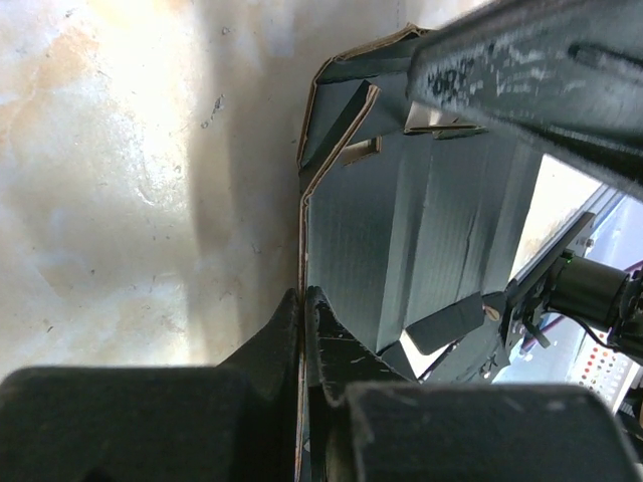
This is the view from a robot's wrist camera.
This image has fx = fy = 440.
Query: From where this photo was taken, how far away is the surface at (x=435, y=212)?
Result: Around 224 millimetres
Query: The surface at (x=80, y=284) or the surface at (x=237, y=195), which one's closer?
Result: The surface at (x=80, y=284)
Query: What's the camera's distance to the surface at (x=341, y=95)?
Result: Around 140 millimetres
Query: Tell me which of the surface at (x=401, y=172) and the surface at (x=59, y=123) is more distant from the lens.
Result: The surface at (x=401, y=172)
Query: How far is the surface at (x=36, y=198) from me, looking through this camera?
Result: Around 99 millimetres
Query: how far between the surface at (x=237, y=195) and the surface at (x=435, y=212)
Result: Around 119 millimetres
